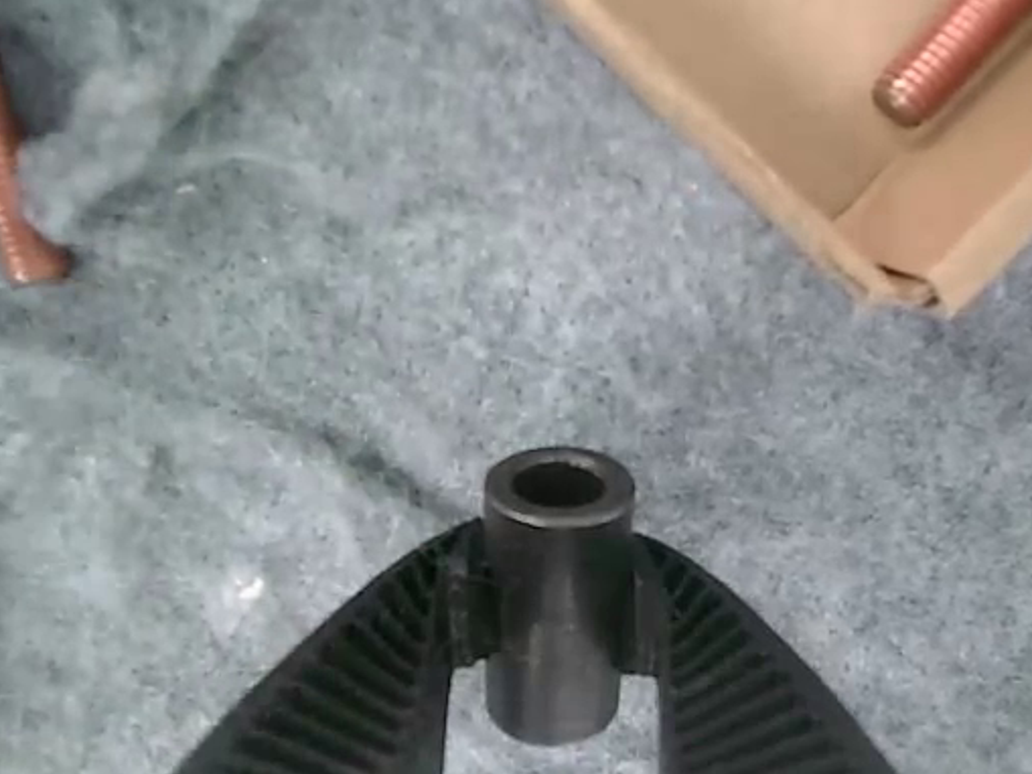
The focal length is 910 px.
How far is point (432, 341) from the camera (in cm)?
14.5
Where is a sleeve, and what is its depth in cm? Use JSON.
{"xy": [556, 623], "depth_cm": 11.4}
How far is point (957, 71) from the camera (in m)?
0.131
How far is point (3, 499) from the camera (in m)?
0.145
